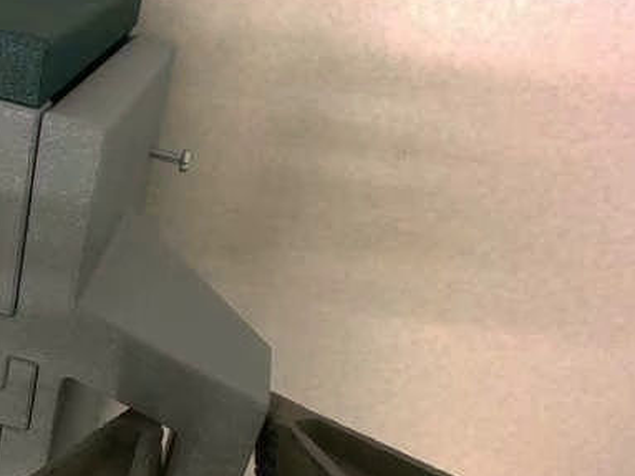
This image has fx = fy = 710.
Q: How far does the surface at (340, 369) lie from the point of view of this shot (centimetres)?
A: Approx. 22.3 centimetres.
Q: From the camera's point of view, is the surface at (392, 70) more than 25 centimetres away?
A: No.
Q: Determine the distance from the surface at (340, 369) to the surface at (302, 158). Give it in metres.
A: Approx. 0.069 metres.
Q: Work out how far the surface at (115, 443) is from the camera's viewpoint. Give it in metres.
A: Approx. 0.100 metres.
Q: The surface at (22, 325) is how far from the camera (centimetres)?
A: Approx. 11.3 centimetres.
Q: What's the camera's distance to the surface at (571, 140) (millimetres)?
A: Approx. 196 millimetres.
